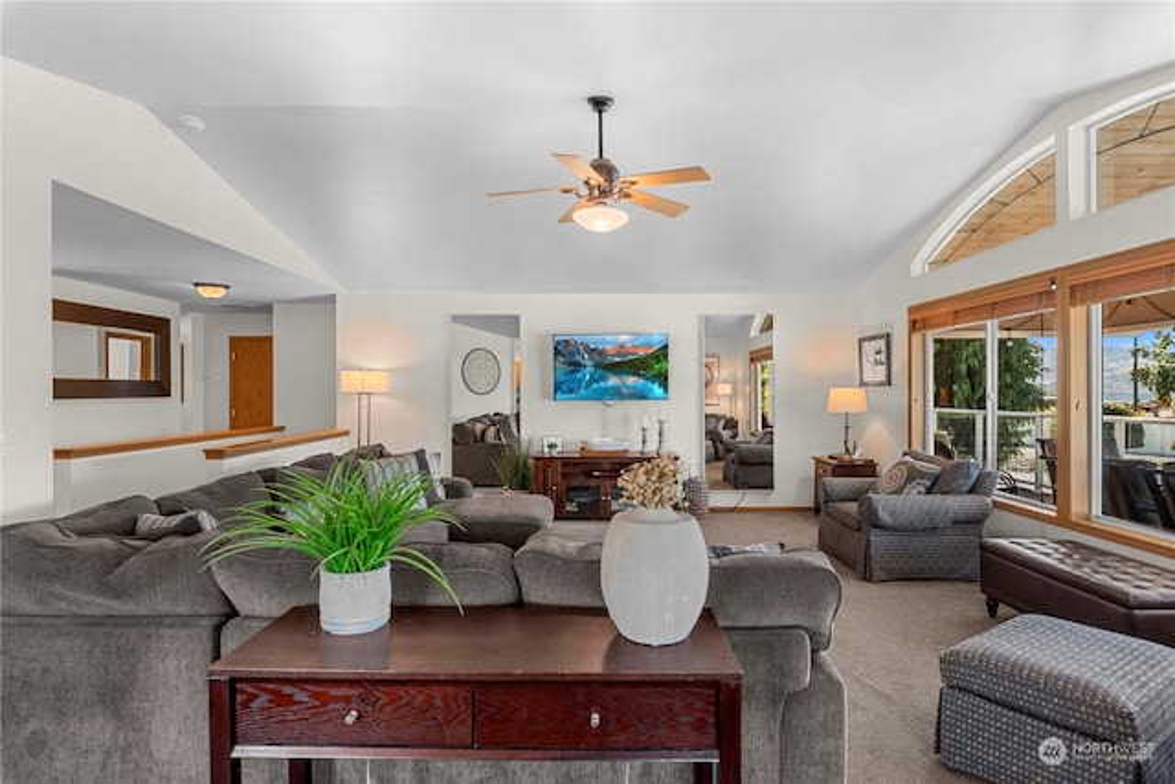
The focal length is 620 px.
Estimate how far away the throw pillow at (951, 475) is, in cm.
424.6
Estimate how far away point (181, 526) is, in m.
2.125
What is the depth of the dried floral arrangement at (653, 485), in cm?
149.8
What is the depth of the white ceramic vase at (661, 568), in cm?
143.2
